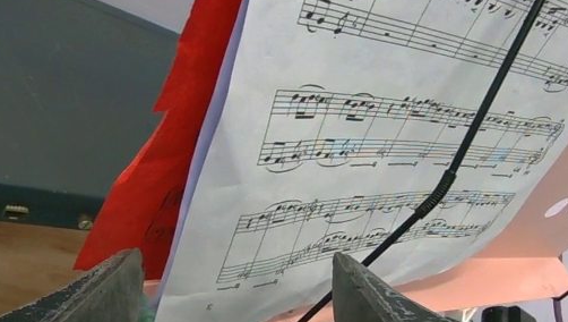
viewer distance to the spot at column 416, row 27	156 millimetres.
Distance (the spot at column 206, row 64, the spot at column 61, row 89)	321 millimetres.
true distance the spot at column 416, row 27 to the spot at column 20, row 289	589 millimetres.
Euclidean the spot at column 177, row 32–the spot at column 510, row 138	503 millimetres.
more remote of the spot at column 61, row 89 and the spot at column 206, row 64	The spot at column 61, row 89.
